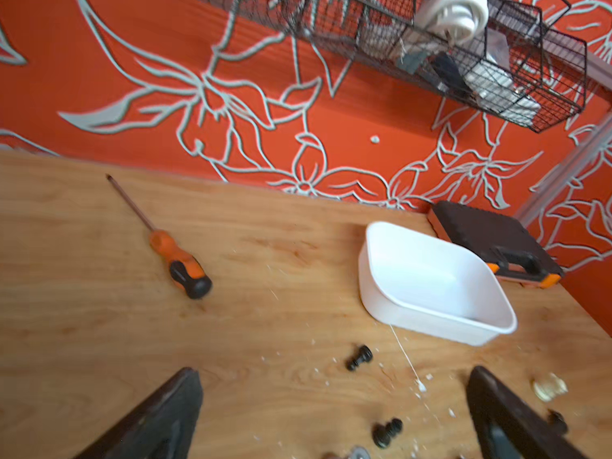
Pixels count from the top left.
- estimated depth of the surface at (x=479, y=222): 59.2 centimeters.
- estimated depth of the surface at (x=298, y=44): 42.8 centimeters.
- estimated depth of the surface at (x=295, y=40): 42.4 centimeters.
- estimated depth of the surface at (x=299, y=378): 31.0 centimeters.
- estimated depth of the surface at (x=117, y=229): 38.6 centimeters.
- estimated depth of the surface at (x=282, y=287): 39.2 centimeters.
